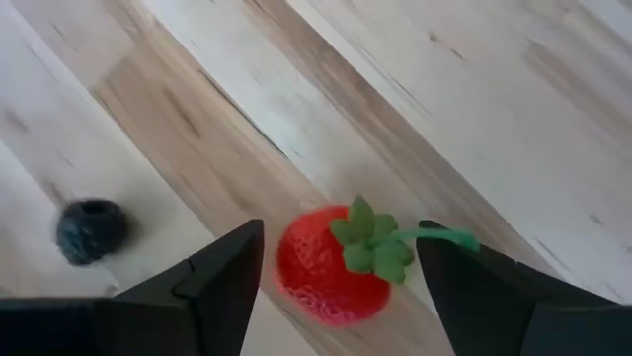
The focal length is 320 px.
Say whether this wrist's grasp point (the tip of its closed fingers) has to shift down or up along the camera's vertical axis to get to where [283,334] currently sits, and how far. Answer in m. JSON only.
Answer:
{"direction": "down", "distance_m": 0.041}

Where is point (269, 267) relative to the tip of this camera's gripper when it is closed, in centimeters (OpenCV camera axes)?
(-3.0, 1.5, 1.8)

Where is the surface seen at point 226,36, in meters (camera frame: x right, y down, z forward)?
(-0.039, -0.062, 0.136)

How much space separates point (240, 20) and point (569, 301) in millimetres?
143

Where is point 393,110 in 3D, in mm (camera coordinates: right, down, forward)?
(30, -28, 127)

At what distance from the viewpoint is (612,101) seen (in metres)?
0.119

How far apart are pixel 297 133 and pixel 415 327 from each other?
0.088 meters

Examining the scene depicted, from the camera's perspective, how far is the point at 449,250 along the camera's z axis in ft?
0.280

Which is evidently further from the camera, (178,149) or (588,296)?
(178,149)

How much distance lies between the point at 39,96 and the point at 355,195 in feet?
0.484

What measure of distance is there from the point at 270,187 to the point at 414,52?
0.260ft

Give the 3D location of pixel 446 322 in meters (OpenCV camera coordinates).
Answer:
(0.035, 0.039, 0.088)

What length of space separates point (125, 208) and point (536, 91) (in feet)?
0.566

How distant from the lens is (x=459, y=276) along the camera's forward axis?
3.19 inches

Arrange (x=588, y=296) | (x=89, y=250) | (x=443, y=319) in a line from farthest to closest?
(x=89, y=250) → (x=443, y=319) → (x=588, y=296)

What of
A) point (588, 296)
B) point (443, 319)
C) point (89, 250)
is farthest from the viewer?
point (89, 250)

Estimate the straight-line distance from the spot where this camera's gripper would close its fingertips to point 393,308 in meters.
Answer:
0.037

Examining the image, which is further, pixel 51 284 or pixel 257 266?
pixel 51 284

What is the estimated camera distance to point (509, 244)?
0.120 metres

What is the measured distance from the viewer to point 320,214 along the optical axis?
10.2cm

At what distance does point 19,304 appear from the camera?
0.033 metres

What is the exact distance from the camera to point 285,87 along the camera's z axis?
0.432 feet

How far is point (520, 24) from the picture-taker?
0.408ft

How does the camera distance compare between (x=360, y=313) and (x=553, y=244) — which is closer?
(x=360, y=313)

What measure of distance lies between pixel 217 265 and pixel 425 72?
0.106 m

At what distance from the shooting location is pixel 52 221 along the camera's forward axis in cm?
13.7

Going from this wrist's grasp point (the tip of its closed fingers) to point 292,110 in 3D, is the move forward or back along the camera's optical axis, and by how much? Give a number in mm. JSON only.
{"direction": "forward", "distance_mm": 21}
